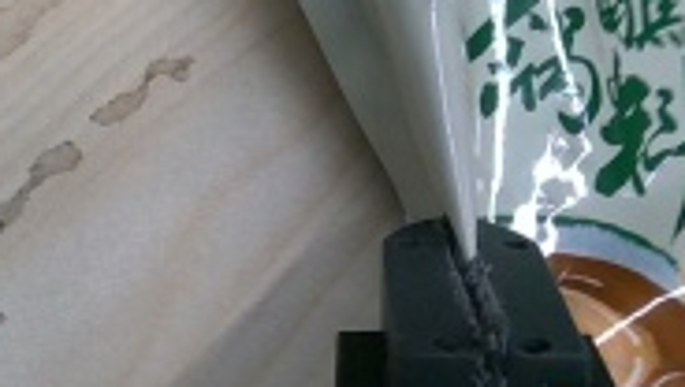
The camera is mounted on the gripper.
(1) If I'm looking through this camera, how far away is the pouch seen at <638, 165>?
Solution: 11.7 centimetres.
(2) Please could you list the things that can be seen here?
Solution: There is a black gripper, a shiny printed package and a pale wooden surface with brown stains.
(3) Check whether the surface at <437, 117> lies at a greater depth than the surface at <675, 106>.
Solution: Nope.
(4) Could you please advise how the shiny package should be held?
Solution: Gently but firmly by its edge.
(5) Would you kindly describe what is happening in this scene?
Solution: A black gripper is closed around the edge of a glossy, light-coloured package with green East Asian characters and a brown and orange picture printed on it. Beneath it is a pale wooden surface with a few brownish stains on the left. The view is close up and somewhat blurry, with bright reflections on the packaging.
